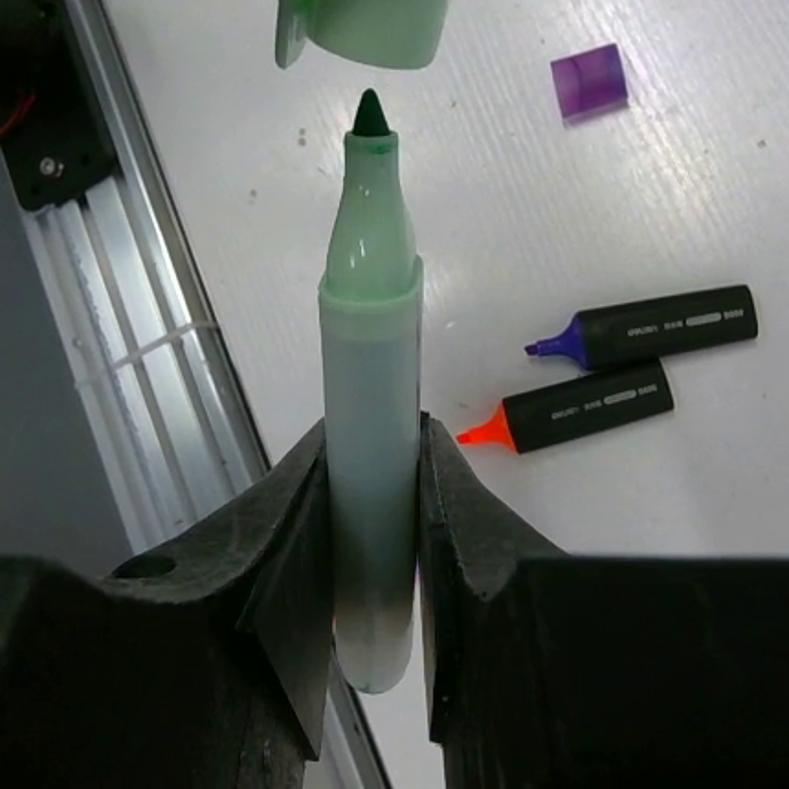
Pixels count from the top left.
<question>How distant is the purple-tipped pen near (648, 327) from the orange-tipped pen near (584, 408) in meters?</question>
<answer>approx 0.045 m</answer>
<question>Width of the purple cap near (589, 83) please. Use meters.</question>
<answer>About 0.031 m.</answer>
